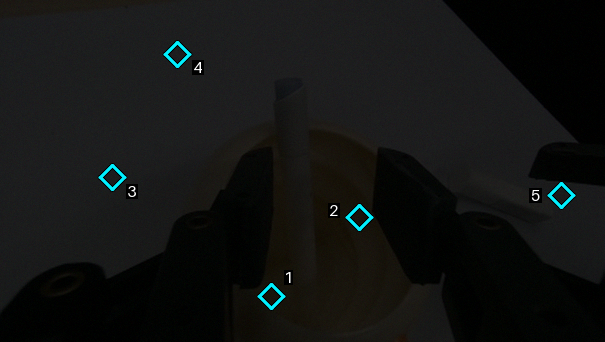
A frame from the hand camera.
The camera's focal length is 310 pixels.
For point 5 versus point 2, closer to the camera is point 2.
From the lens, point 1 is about 0.185 m away.
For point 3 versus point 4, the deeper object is point 4.
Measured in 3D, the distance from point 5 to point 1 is 0.307 m.
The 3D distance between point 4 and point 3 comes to 0.117 m.
